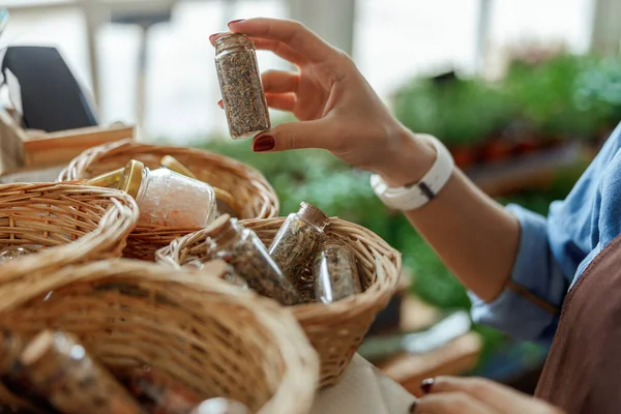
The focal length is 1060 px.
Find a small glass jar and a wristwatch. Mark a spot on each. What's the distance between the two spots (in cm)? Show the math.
Small glass jar: pixel (241, 86), depth ≈ 80.2 cm
Wristwatch: pixel (419, 187), depth ≈ 92.1 cm
Difference across the image ≈ 16.5 cm
Depth difference = 92.1 − 80.2 = 11.9 cm
Straight-line distance = √(difference across the image² + depth difference²) = √(16.5² + 11.9²) = 20.3 cm
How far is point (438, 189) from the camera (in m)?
0.926
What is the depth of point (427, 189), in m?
0.923
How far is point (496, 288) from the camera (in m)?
0.963
